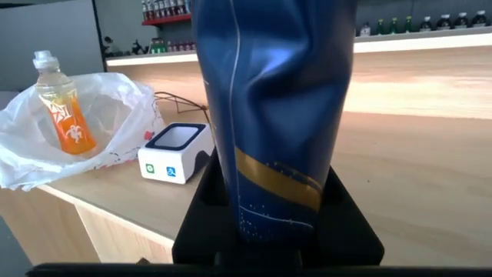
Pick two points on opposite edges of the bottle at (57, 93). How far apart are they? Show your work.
Physical size ≈ 21.6 cm
Opposite edges: (40, 51), (83, 152)
Apparent size = sqrt((83 - 40)^2 + (152 - 51)^2) = 110 px
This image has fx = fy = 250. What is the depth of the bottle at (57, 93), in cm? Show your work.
Distance from the camera = focal length * physical size / apparent size = 250 * 21.6 / 110 = 49.1 cm
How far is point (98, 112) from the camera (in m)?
0.618
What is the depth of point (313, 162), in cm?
6.0
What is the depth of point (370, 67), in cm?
51.1
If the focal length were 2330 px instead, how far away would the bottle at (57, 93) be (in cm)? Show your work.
Distance from the camera = focal length * physical size / apparent size = 2330 * 21.6 / 110 = 457.5 cm
